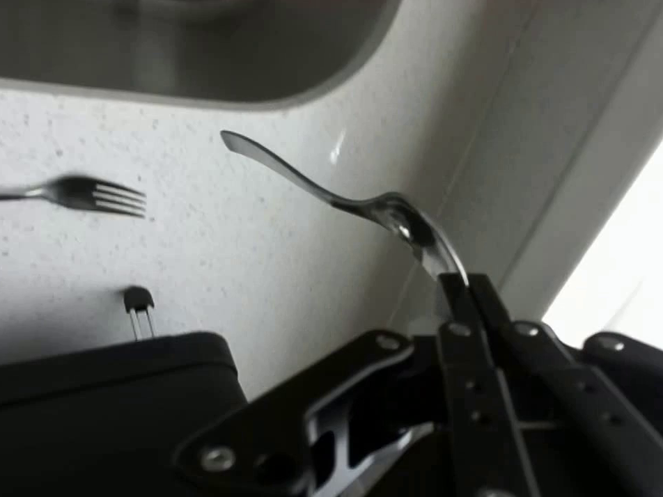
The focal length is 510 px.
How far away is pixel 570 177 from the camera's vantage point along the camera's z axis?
397 mm

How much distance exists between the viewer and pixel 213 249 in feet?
1.38

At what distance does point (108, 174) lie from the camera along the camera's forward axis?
342mm

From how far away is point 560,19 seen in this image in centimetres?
39.8

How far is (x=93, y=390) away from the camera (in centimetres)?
32.5

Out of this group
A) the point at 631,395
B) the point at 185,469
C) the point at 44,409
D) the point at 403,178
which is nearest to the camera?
the point at 185,469

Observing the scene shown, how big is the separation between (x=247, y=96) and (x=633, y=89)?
0.911ft

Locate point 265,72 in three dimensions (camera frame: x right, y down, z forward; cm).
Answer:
(-5.2, -14.2, 41.7)

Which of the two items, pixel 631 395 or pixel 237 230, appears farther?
pixel 237 230

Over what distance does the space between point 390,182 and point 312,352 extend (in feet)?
0.72

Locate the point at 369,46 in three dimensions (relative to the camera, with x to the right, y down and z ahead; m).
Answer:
(0.028, -0.149, 0.375)

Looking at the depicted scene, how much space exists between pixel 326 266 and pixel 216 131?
18.6cm

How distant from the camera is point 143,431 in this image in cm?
30.7

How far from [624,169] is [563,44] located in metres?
0.12

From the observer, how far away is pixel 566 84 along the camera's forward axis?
1.300 feet

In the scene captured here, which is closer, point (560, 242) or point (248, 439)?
point (248, 439)

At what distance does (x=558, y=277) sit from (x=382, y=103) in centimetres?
20.2

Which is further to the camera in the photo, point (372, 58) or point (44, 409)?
point (372, 58)

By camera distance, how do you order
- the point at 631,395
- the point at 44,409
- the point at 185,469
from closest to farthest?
the point at 185,469 → the point at 631,395 → the point at 44,409

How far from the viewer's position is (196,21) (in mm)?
498

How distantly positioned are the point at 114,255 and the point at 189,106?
12.3 centimetres

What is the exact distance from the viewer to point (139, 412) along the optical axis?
31.8 centimetres

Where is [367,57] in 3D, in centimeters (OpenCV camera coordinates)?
(2.7, -14.2, 37.9)
